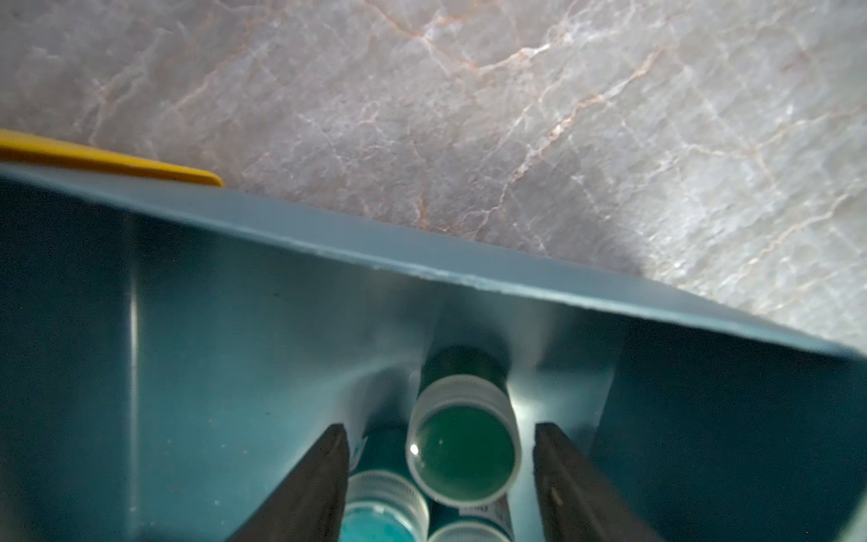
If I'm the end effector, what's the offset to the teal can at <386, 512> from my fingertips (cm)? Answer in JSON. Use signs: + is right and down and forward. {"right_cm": -1.5, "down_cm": 1.6, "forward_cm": -1.1}
